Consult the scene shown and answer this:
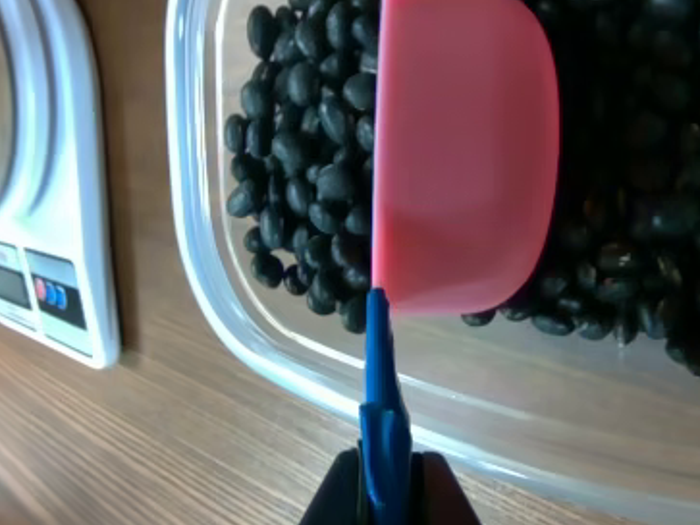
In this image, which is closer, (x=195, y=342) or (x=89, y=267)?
(x=195, y=342)

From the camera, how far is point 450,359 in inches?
7.97

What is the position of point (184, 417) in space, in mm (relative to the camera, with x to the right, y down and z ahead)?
(-83, 78, 322)

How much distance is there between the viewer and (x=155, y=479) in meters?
0.35

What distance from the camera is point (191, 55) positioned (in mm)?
154

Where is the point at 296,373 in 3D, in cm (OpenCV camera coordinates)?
(-1.2, 2.5, 14.5)

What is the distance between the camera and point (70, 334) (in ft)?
1.18

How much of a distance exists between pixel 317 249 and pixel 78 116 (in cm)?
21.6

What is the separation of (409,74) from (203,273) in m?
0.08

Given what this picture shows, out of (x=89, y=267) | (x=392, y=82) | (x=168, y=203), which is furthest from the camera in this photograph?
(x=89, y=267)

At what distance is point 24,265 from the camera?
1.247 feet

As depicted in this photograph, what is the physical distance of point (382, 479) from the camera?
0.08m

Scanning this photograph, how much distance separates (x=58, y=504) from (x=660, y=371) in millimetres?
441

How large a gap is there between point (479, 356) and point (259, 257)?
0.256 feet

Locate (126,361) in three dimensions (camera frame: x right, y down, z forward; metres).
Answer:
(-0.123, 0.055, 0.355)

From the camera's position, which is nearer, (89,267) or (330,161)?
(330,161)

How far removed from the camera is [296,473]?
10.51 inches

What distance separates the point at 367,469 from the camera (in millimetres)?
80

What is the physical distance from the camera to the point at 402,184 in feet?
0.38

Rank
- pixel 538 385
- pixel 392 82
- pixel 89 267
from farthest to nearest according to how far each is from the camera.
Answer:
pixel 89 267 > pixel 538 385 > pixel 392 82

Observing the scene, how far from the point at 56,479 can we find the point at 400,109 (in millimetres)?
441

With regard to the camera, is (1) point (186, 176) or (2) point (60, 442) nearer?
(1) point (186, 176)
